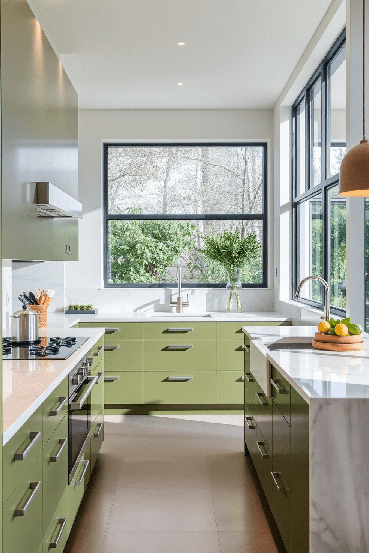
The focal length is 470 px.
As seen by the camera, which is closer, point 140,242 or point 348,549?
point 348,549

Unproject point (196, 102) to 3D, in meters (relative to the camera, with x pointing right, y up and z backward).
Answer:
(0.12, 1.73, -4.63)

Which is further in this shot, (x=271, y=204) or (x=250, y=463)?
(x=271, y=204)

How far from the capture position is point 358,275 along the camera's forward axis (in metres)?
2.71

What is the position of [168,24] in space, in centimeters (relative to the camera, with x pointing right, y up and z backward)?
(-11, 170, -316)

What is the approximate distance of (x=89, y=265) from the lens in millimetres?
4877

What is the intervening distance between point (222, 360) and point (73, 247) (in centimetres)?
172

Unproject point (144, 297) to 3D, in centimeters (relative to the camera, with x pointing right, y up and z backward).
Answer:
(-42, -22, -486)

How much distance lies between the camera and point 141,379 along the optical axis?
13.8 ft

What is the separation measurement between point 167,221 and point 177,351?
1.50m

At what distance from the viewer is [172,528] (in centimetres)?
239

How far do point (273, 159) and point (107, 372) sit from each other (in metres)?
2.72

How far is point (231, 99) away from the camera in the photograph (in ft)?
15.0

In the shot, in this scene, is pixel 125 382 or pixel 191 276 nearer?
pixel 125 382

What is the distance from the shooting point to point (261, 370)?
2392 millimetres

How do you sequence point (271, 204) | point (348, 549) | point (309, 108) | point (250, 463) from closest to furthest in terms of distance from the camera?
1. point (348, 549)
2. point (250, 463)
3. point (309, 108)
4. point (271, 204)

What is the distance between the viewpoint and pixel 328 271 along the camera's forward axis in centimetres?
356

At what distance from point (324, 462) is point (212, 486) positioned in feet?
4.96

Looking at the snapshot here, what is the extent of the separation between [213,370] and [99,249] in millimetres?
1740

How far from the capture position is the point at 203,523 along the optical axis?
2432mm

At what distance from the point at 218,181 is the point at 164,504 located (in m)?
3.33

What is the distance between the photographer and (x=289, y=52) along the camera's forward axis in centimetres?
360

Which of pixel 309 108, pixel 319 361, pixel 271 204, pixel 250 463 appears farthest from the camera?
pixel 271 204
